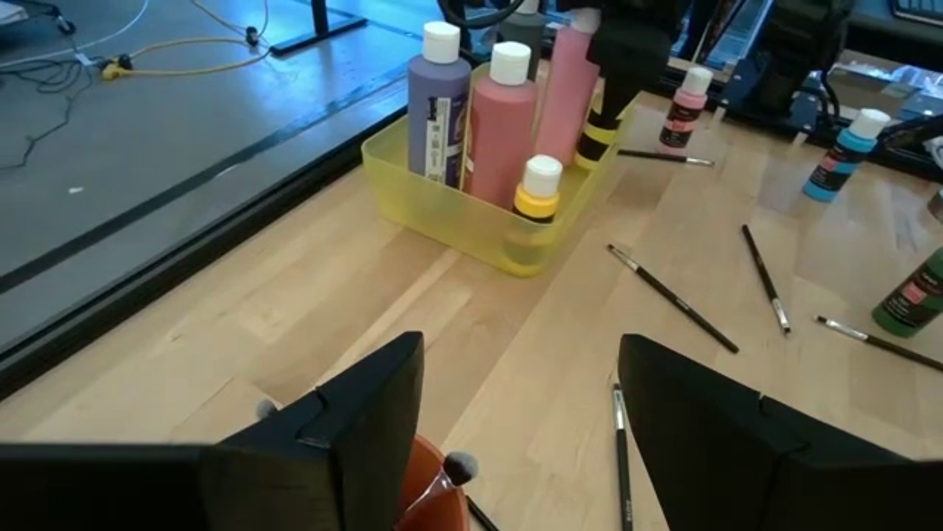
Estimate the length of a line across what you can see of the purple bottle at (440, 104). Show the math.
True size ≈ 4.5 cm
Endpoints: (409, 102), (466, 106)
Size in the image = √((466 − 409)² + (106 − 102)²) = 57 px
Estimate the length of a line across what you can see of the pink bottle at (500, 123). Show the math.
True size ≈ 4.7 cm
Endpoints: (470, 120), (531, 128)
Size in the image = √((531 − 470)² + (128 − 120)²) = 62 px
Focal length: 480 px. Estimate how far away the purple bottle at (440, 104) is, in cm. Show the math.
Distance = focal length × true size / size in the image = 480 × 4.5 / 57 = 37.9 cm
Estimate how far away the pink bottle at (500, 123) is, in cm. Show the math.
Distance = focal length × true size / size in the image = 480 × 4.7 / 62 = 36.4 cm
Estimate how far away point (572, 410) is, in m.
0.323
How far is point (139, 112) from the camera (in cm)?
207.5
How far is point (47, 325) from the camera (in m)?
0.312
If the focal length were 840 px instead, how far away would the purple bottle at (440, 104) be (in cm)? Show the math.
Distance = focal length × true size / size in the image = 840 × 4.5 / 57 = 66.3 cm
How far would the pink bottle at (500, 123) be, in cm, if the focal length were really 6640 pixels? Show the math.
Distance = focal length × true size / size in the image = 6640 × 4.7 / 62 = 503.4 cm
